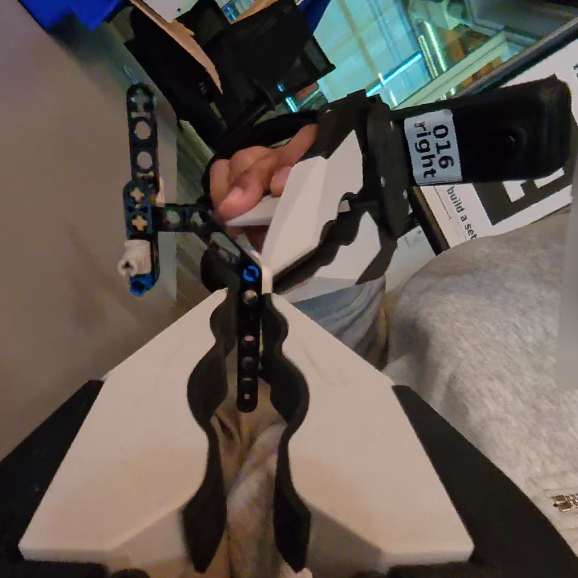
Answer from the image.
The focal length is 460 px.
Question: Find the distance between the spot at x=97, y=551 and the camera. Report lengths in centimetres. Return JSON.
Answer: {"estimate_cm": 5.9}

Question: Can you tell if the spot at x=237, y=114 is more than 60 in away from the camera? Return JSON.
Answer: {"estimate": true}

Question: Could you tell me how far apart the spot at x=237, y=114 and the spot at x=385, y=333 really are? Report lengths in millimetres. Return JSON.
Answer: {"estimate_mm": 2002}

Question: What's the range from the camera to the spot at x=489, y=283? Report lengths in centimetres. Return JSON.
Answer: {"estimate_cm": 30.6}

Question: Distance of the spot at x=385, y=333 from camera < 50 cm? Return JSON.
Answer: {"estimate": true}

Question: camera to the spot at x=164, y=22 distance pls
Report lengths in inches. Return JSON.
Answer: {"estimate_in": 16.1}

